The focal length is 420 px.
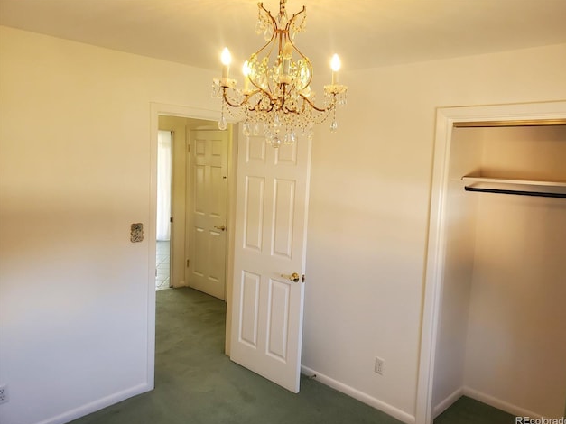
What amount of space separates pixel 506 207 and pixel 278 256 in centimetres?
169

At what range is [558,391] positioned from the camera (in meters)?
2.83

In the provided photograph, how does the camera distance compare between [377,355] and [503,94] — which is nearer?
[503,94]

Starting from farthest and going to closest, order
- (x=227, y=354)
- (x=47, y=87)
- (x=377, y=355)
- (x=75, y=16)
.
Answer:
(x=227, y=354), (x=377, y=355), (x=47, y=87), (x=75, y=16)

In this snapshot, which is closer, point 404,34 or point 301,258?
point 404,34

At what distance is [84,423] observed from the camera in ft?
8.76

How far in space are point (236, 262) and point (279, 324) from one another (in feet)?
2.08

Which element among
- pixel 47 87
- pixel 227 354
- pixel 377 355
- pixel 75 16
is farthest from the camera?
pixel 227 354

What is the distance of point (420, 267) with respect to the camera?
2710mm

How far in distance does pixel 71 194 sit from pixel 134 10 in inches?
48.3

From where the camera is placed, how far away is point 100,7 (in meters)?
1.87

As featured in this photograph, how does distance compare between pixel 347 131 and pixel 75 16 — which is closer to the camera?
pixel 75 16

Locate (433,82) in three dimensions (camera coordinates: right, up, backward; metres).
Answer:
(0.93, 0.80, -2.57)

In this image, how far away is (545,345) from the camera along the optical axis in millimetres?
2863

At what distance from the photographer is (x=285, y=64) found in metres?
1.56

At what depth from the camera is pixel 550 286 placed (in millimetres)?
2820

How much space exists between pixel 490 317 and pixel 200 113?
2.64 m

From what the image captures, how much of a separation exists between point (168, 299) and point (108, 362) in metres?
2.12

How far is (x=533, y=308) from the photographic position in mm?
2899

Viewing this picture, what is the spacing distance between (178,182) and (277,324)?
2.75 metres

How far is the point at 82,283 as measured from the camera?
267 centimetres

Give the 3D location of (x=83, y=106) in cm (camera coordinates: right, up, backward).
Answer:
(-123, 65, -257)

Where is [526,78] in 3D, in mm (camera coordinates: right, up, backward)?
(1305, 717, -2223)
